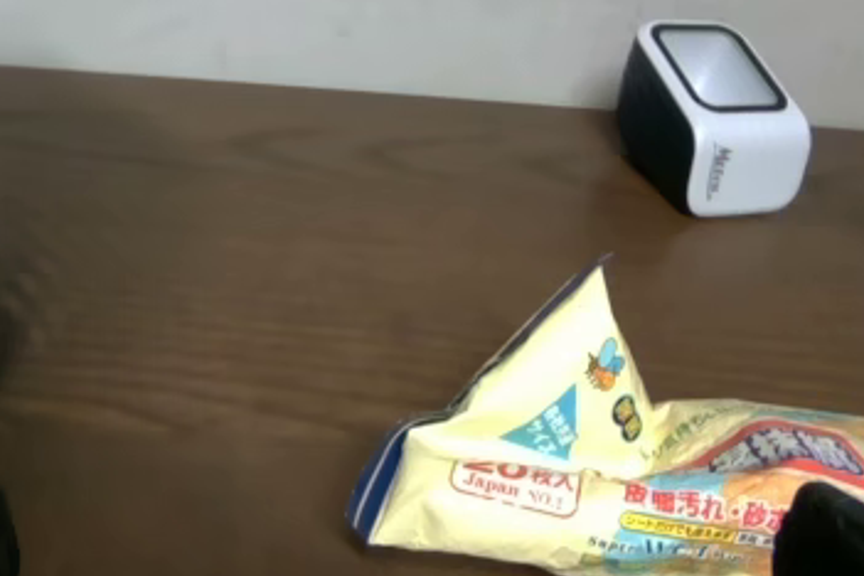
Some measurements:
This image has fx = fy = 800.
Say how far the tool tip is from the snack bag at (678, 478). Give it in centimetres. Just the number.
18

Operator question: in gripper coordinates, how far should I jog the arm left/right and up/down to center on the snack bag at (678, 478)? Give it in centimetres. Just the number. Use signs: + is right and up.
(9, -10)

